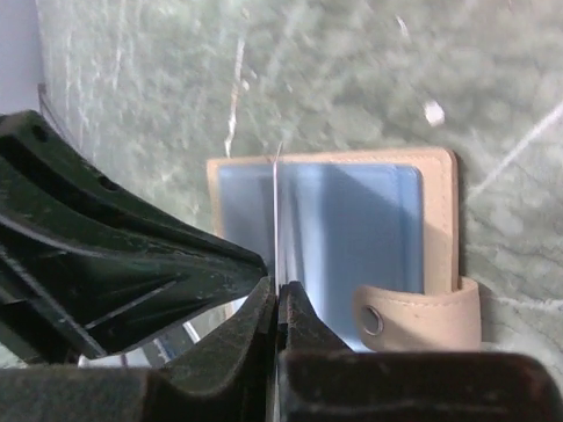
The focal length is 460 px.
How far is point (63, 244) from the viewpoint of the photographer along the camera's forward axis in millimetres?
165

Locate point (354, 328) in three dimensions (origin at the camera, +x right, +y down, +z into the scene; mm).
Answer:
(28, 45, 173)

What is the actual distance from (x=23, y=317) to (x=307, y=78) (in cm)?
15.0

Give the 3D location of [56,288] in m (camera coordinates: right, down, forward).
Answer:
(-0.088, 0.030, 0.180)

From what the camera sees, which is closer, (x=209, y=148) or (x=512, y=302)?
(x=512, y=302)

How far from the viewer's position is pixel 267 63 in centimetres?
20.9

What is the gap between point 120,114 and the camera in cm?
39.9

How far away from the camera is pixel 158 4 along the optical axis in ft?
0.97

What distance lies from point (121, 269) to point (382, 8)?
5.49 inches

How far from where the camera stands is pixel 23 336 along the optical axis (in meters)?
0.18

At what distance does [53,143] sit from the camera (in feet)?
0.62

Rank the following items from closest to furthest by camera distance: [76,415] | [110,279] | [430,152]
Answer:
[76,415] < [430,152] < [110,279]

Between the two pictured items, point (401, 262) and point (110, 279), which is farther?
point (110, 279)

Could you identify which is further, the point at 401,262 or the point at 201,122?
the point at 201,122

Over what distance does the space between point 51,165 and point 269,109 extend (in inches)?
3.75

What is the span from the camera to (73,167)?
0.19 m

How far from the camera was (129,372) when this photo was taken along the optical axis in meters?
0.03

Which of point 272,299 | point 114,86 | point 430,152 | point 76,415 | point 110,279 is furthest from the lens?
point 114,86

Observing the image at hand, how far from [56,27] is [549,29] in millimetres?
558

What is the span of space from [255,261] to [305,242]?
3.1 cm

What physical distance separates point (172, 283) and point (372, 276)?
9.0cm

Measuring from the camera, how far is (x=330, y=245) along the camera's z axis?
0.18 m

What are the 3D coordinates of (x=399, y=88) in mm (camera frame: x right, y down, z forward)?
(39, -40, 151)
